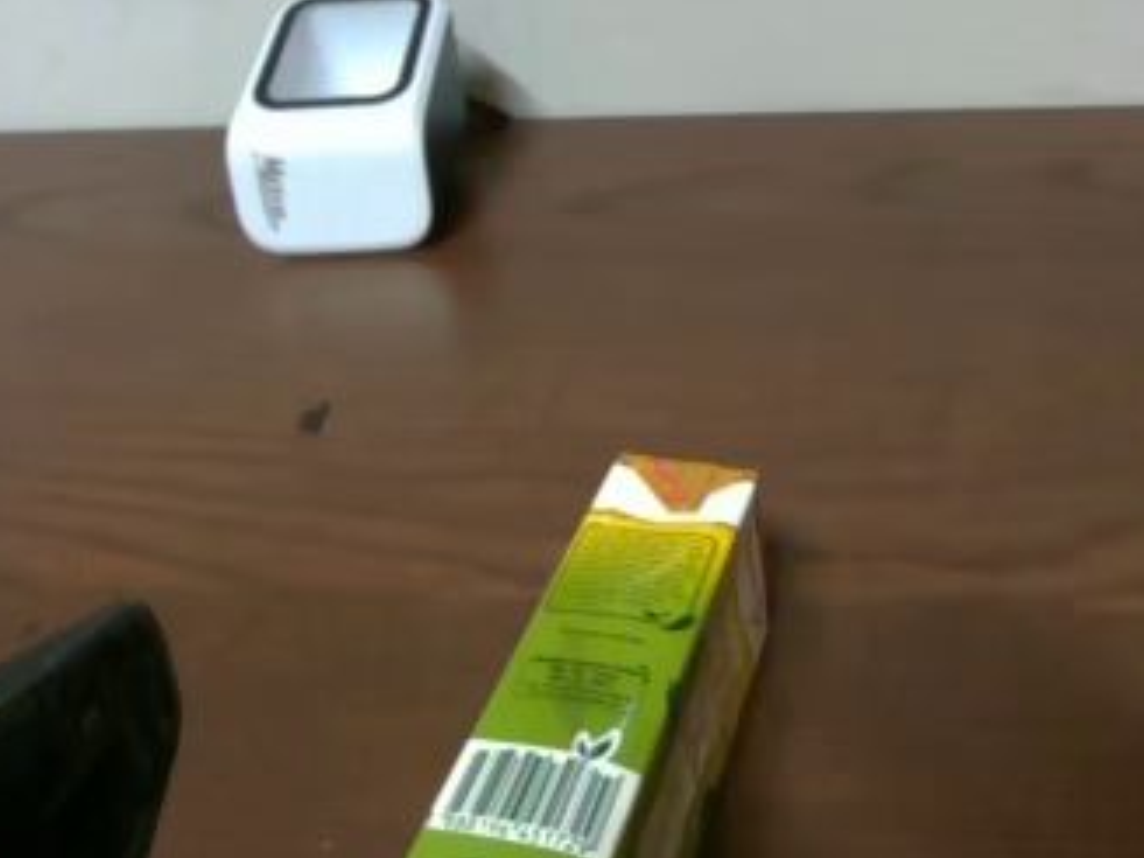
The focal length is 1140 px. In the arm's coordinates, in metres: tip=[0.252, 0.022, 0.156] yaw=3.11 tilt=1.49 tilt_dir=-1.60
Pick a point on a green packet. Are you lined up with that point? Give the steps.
Green packet: pixel (585, 772)
Going straight down, the gripper lands: below the image
Gap right in the image ≈ -0.035 m
Gap up in the image ≈ 0.072 m
Image right, in the arm's axes = (cos(yaw), sin(yaw)) = (cos(3.11), sin(3.11)) = (-1.000, 0.032)
Image up, in the arm's axes = (-sin(yaw), cos(yaw)) = (-0.032, -1.000)
Move = gap right · image right + gap up · image up = -0.035 · (-1.000, 0.032) + 0.072 · (-0.032, -1.000) = (0.033, -0.073) m
Target = tip + move = (0.252, 0.022) + (0.033, -0.073) = (0.285, -0.051) m
Length of the move = √(0.033² + (-0.073)²) = 0.080 m
Lined up (within 0.02 m)? 0.080 ≥ 0.02, so no
